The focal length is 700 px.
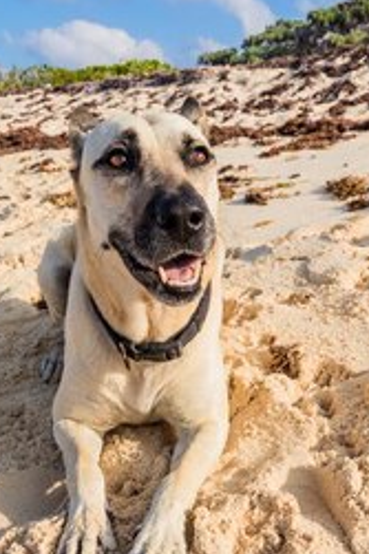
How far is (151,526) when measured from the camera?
2451 mm

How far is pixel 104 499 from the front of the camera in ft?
9.00

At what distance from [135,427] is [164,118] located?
143 cm

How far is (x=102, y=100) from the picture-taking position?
21200 mm

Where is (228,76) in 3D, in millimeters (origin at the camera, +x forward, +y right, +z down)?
(19081, 1138, -4819)

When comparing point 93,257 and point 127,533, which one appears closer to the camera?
point 127,533

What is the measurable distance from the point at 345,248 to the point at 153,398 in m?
2.66

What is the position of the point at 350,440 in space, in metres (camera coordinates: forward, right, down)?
(2.90, 0.71, 0.69)

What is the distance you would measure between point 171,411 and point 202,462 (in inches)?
13.1

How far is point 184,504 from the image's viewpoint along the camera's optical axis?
2.59 m

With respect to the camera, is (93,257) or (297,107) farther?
(297,107)

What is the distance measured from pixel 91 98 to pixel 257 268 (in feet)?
58.5

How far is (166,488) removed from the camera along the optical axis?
265 centimetres

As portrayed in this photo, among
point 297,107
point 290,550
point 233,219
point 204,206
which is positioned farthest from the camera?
point 297,107

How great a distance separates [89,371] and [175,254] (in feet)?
2.44

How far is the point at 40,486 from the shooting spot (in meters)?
3.05

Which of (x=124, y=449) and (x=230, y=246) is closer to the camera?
(x=124, y=449)

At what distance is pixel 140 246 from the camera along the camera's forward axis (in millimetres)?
2853

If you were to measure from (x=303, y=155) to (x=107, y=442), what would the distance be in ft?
23.9

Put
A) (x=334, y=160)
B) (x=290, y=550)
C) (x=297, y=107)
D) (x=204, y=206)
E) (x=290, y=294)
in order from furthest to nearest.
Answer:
(x=297, y=107) > (x=334, y=160) > (x=290, y=294) > (x=204, y=206) > (x=290, y=550)

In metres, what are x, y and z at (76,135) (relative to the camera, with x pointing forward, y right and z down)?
(3.69, -0.52, -0.65)

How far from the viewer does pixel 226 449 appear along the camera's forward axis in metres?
3.04

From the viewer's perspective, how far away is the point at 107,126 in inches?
136
